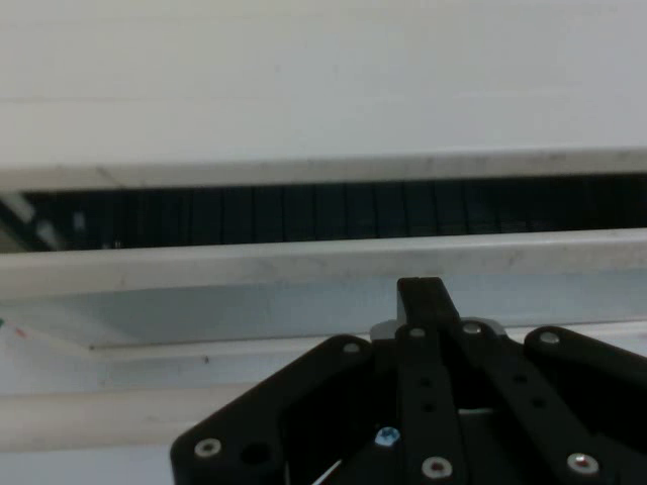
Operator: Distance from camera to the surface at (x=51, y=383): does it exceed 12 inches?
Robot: Yes.
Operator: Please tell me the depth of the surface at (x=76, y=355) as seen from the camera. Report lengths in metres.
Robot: Approx. 0.462 metres.
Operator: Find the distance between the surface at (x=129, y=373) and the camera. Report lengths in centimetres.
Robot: Approx. 45.8 centimetres.
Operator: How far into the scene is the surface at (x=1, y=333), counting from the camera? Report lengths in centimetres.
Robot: Approx. 46.6 centimetres.
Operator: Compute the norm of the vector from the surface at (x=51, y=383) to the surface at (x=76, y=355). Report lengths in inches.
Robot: Approx. 1.0 inches.
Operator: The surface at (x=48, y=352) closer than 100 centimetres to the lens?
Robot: Yes.
